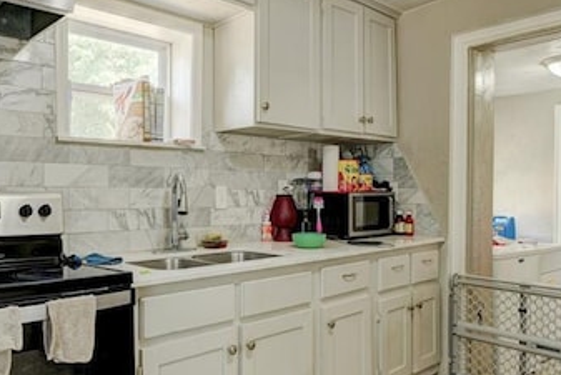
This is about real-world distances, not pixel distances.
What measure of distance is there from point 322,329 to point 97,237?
110cm

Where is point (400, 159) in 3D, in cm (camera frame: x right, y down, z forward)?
(77, -18, 347)

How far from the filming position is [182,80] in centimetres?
258

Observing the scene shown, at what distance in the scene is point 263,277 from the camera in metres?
2.02

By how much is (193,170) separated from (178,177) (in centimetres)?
17

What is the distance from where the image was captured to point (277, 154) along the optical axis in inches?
119

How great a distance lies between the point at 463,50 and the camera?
323 cm

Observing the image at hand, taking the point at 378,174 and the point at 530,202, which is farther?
the point at 530,202

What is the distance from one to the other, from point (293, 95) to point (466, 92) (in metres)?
1.19

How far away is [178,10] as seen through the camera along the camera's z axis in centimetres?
242

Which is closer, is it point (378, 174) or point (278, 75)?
point (278, 75)

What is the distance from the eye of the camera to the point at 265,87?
8.33 feet

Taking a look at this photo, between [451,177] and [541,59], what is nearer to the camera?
[451,177]

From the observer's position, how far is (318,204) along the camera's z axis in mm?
2941

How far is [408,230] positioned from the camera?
3.36 m

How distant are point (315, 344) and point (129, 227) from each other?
1000 millimetres

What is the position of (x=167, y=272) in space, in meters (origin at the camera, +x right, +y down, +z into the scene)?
(-0.40, 0.30, 1.69)

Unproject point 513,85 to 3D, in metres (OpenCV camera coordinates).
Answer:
(2.23, -0.99, 5.30)

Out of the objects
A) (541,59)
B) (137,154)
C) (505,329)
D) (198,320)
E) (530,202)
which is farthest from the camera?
(530,202)

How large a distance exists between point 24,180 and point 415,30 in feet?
8.68

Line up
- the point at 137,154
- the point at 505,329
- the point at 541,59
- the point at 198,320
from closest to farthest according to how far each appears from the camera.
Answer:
the point at 198,320, the point at 137,154, the point at 505,329, the point at 541,59

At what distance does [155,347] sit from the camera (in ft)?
5.29

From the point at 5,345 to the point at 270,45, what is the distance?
192cm
